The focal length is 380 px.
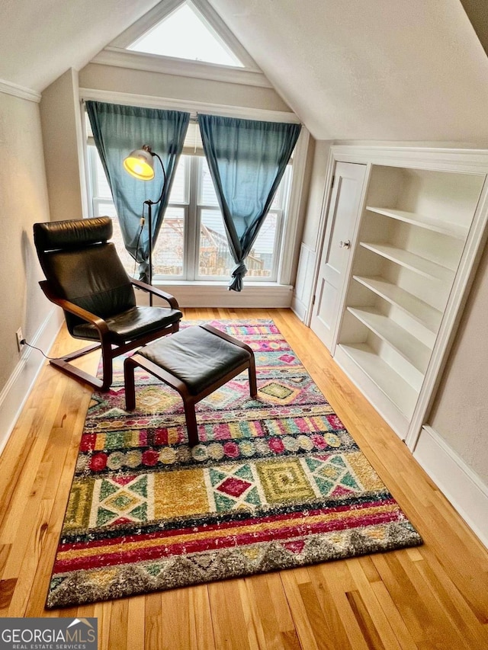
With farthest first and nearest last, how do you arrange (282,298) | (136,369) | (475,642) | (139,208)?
(282,298)
(139,208)
(136,369)
(475,642)

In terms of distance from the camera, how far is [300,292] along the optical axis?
3967 mm

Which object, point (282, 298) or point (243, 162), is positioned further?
point (282, 298)

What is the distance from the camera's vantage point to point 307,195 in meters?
3.77

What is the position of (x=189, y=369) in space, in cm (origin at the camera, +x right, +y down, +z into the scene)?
(-30, 25, 213)

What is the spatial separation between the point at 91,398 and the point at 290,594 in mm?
1615

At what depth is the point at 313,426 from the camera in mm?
2363

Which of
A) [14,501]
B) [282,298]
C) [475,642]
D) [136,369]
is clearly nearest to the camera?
[475,642]

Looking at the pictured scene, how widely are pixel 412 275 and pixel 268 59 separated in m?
1.95

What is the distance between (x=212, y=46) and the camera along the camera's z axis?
3.14 m

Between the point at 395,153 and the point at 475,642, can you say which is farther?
the point at 395,153

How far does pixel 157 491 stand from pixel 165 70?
310 cm

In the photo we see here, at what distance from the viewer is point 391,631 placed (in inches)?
53.9

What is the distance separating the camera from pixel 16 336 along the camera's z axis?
89.4 inches

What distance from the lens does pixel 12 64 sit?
1961mm

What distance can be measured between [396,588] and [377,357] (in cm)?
177

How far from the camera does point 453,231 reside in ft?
6.82

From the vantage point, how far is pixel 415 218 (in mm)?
2383

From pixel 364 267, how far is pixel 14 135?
8.21 ft

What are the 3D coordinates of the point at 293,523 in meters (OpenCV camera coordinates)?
(0.22, 0.89, 1.72)

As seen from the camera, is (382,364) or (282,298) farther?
(282,298)

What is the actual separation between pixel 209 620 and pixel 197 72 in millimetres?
3580

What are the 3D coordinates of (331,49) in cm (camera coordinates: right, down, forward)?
(48, -152, 212)
